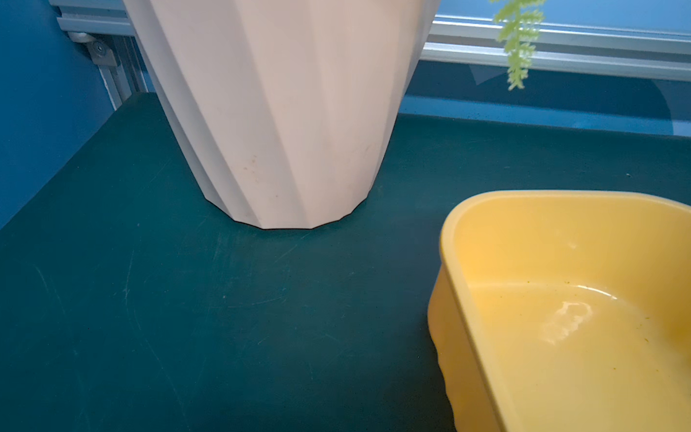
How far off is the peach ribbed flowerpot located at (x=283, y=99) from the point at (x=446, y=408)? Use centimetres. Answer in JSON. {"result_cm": 16.4}
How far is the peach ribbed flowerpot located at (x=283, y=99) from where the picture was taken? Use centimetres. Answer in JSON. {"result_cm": 16.7}
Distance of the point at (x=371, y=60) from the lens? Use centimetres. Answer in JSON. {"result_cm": 17.1}
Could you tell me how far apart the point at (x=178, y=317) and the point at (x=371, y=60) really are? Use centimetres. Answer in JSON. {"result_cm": 16.7}
